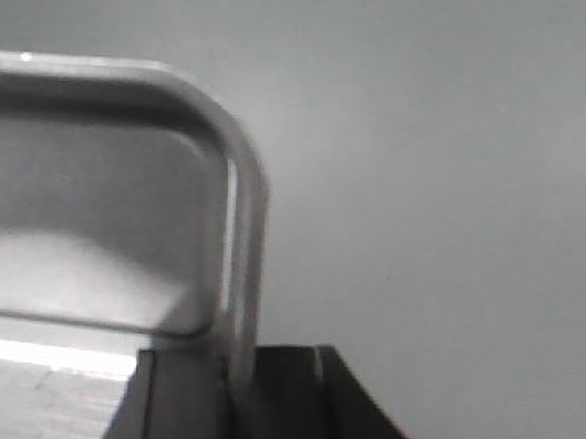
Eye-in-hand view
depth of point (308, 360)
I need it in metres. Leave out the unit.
0.112
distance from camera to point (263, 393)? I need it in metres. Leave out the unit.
0.103
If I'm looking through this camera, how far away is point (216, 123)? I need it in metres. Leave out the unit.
0.133
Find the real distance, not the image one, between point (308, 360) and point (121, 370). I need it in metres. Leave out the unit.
0.053
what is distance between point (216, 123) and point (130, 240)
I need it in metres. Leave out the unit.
0.030
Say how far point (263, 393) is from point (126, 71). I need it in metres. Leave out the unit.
0.076
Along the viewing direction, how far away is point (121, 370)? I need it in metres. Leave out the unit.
0.149
